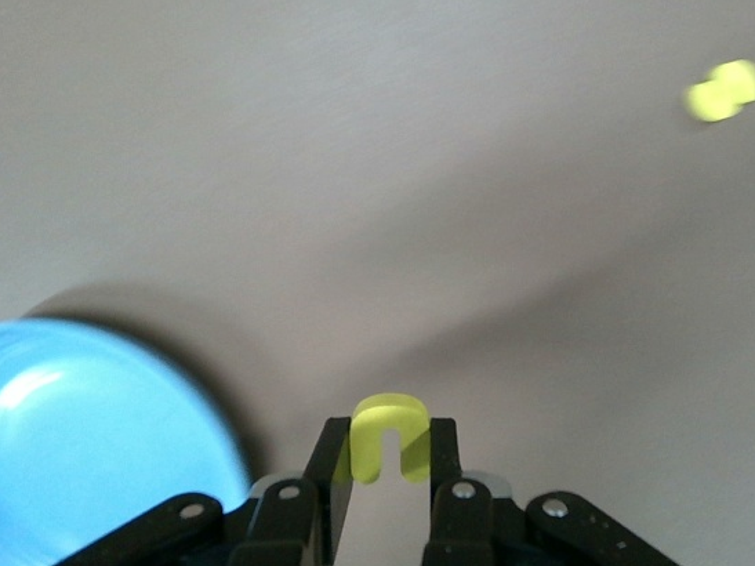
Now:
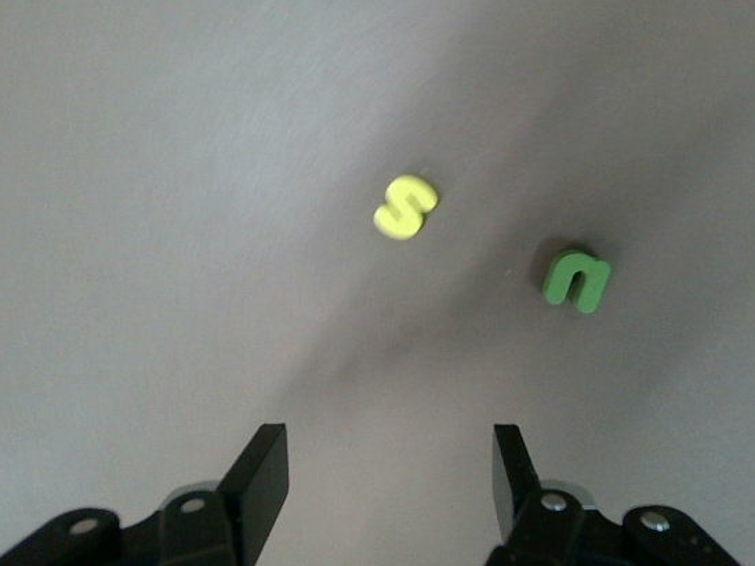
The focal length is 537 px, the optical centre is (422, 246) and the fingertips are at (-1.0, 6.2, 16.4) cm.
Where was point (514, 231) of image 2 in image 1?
out of view
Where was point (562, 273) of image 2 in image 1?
out of view
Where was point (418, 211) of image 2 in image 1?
[735, 101]
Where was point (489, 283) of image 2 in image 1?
out of view
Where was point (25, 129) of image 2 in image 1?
out of view
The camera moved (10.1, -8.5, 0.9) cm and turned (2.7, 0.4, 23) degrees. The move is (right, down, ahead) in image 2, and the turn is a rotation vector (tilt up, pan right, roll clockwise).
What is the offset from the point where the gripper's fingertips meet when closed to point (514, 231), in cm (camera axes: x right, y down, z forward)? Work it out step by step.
Match in image 1: out of view, so can't triangulate
Estimated depth ≈ 22.6 cm
Right of the camera = (x − centre x) × depth ÷ focal length = (514 − 422) × 22.6 ÷ 537 = 3.9 cm
Down from the camera = (y − centre y) × depth ÷ focal length = (231 − 246) × 22.6 ÷ 537 = -0.6 cm
From the fingertips = (right, down, depth) − fingertips = (3.9, -0.6, 22.6) − (-1.0, 6.2, 16.4) = (4.9, -6.8, 6.2) cm
Between the fingers? no
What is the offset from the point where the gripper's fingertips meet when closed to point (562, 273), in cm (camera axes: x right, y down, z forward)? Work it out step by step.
Match in image 1: out of view, so can't triangulate
Estimated depth ≈ 22.4 cm
Right of the camera = (x − centre x) × depth ÷ focal length = (562 − 422) × 22.4 ÷ 537 = 5.8 cm
Down from the camera = (y − centre y) × depth ÷ focal length = (273 − 246) × 22.4 ÷ 537 = 1.1 cm
From the fingertips = (right, down, depth) − fingertips = (5.8, 1.1, 22.4) − (-1.0, 6.2, 16.4) = (6.8, -5.1, 6.0) cm
Between the fingers? no
